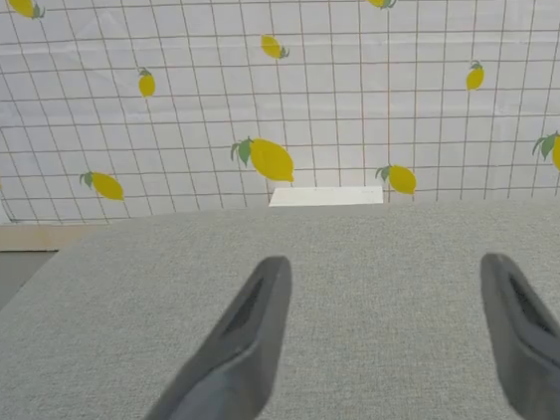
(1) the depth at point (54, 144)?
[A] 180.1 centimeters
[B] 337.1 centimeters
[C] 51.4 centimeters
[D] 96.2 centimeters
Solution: [D]
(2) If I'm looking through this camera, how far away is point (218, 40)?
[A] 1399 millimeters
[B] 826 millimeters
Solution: [B]
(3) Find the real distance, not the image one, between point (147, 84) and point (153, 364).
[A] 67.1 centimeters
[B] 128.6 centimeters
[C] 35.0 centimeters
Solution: [A]
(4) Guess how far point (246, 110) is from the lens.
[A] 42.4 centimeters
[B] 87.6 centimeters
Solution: [B]
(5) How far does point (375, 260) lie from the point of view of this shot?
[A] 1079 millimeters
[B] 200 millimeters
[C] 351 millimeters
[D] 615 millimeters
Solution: [C]
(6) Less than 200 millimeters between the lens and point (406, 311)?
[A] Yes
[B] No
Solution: [B]
